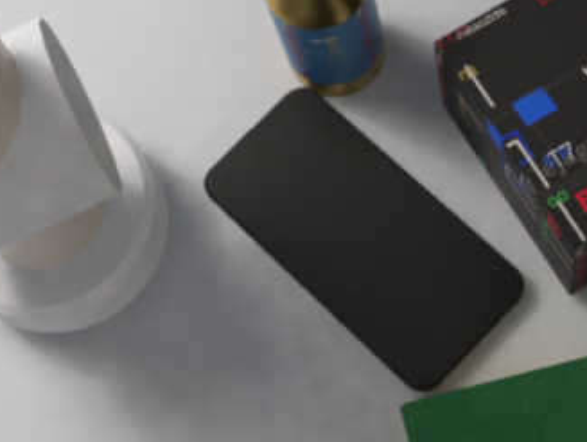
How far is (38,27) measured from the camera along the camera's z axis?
0.575 m

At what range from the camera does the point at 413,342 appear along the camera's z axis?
650mm

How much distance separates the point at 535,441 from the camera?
1.984 ft

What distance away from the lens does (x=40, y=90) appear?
559mm

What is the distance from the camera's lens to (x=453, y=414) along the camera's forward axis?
61.3 centimetres

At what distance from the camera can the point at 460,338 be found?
0.647 m
